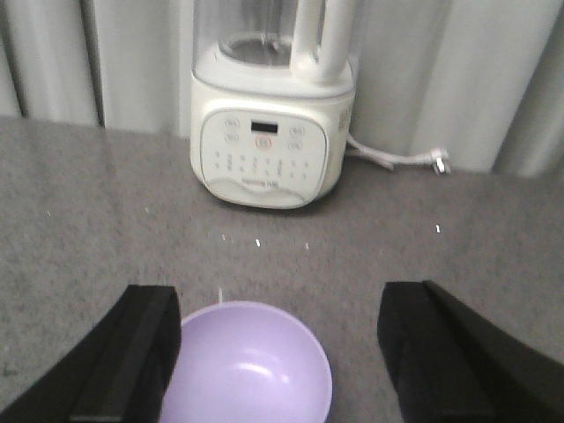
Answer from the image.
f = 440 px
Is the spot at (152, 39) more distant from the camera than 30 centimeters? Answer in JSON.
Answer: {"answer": true}
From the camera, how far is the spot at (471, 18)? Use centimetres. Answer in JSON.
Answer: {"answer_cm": 60.6}
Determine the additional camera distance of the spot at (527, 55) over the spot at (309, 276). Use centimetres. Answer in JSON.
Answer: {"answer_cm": 11.6}
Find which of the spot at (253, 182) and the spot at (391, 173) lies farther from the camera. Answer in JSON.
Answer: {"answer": "spot at (391, 173)"}
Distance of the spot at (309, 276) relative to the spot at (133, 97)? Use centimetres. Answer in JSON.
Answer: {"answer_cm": 41.5}
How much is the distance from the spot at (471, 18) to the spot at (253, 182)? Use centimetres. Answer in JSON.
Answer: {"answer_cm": 37.9}
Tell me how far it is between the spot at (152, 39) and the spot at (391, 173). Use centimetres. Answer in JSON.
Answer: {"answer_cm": 41.2}
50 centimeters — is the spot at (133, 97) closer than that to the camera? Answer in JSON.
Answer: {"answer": false}
